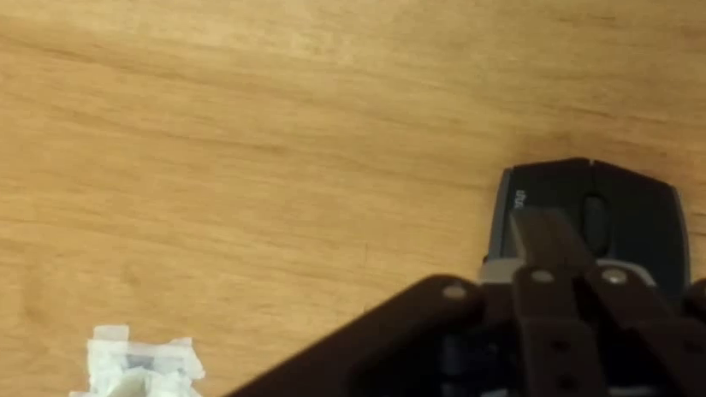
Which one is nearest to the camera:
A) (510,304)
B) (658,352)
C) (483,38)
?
(658,352)

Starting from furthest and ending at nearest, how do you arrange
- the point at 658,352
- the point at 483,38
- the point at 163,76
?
the point at 163,76
the point at 483,38
the point at 658,352

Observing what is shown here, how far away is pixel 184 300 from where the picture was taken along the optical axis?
0.226m

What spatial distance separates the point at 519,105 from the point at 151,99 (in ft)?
0.407

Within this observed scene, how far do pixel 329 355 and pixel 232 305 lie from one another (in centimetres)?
12.6

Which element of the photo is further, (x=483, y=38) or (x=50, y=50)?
(x=50, y=50)

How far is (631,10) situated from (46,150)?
20.3 cm

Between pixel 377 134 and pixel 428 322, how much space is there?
0.108m

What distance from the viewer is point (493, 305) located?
0.125 meters

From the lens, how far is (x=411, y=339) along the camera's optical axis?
0.106 metres

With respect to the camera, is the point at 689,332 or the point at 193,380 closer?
the point at 689,332

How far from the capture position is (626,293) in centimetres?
11.7

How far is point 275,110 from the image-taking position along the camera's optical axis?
0.214m

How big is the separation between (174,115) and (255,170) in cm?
3.4

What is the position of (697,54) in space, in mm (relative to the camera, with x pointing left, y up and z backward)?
(-109, 46, -188)

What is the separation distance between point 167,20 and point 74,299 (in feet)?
0.336

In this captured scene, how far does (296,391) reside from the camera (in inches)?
3.75

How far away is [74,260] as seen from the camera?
0.762 feet

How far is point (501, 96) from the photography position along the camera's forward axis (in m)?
0.200

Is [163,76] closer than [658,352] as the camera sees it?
No

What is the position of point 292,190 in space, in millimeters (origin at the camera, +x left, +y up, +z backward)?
(20, 3, -216)

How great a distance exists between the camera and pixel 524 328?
10.1cm

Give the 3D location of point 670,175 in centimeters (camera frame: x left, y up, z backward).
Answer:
(-10.2, 0.7, -19.2)
